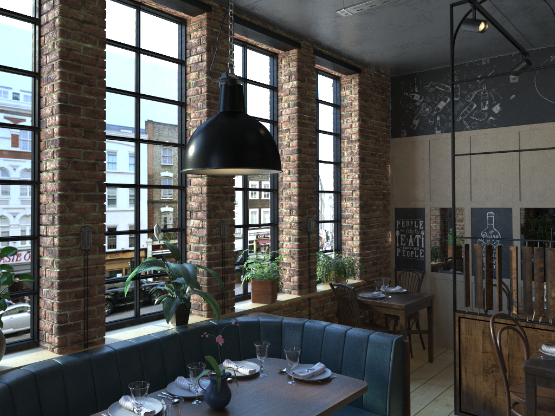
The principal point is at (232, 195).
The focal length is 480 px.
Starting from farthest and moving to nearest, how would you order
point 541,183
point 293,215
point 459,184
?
point 459,184 → point 541,183 → point 293,215

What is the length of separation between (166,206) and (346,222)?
2610 millimetres

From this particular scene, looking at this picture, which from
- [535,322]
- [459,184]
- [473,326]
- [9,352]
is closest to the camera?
[9,352]

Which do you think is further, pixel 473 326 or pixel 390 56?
pixel 390 56

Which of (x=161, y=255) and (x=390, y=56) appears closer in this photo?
(x=161, y=255)

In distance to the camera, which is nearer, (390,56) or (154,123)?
(154,123)

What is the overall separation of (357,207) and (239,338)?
2582 mm

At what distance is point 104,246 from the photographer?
9.95 feet

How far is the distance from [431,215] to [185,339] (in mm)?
3710

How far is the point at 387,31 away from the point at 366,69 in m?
1.14

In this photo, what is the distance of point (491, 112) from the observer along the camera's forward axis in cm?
530

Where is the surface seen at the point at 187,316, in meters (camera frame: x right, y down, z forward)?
(-0.32, 0.87, 3.45)

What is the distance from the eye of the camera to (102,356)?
2824mm

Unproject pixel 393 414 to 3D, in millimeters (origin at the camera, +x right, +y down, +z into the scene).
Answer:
(1023, 1386, 3022)

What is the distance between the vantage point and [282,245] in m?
4.72

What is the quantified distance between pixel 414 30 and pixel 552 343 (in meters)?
2.88

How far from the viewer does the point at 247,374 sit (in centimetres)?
286

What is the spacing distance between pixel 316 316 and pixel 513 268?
1872 millimetres

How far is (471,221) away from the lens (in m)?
5.41

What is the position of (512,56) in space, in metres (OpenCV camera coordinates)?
(3.03, -1.51, 5.16)

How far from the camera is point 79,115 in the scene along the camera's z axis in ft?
9.58

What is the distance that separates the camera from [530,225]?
16.5 ft

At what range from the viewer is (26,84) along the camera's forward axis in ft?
9.76
